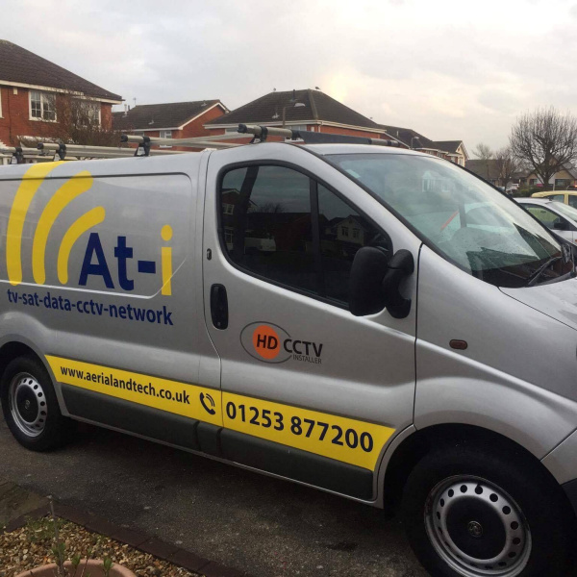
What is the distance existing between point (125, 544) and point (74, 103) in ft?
89.9

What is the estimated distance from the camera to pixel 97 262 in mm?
4125

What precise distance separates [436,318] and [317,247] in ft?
2.34

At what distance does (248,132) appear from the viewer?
3.52 meters

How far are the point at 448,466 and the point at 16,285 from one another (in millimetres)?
3363

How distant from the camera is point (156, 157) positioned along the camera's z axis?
3.98 m

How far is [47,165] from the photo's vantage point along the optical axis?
4539 millimetres

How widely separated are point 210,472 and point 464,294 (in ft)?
7.95

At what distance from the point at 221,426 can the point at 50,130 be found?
2821cm

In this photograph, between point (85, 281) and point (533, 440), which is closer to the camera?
point (533, 440)

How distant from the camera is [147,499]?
4047mm

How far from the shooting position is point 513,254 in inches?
123

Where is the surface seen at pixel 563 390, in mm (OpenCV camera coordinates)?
(1118, 417, 2613)

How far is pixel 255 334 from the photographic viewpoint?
3.44 meters

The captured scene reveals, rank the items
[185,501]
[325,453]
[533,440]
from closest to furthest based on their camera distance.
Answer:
[533,440], [325,453], [185,501]

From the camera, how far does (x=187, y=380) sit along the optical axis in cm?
376

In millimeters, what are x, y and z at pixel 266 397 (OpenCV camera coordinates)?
(-115, 580, 3412)

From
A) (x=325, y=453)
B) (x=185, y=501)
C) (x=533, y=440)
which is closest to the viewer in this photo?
(x=533, y=440)

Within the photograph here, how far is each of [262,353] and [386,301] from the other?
2.76 feet

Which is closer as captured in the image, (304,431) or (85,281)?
(304,431)

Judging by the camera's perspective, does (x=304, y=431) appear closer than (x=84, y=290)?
Yes

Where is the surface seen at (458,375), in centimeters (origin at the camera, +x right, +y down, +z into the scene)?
(75, 38, 282)

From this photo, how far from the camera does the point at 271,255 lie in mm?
3383
